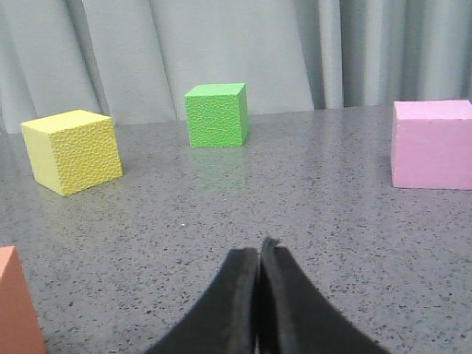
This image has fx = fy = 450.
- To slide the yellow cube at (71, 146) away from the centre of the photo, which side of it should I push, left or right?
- Right.
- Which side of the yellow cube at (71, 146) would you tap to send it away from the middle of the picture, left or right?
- Right.
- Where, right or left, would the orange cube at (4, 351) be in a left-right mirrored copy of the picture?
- Right.
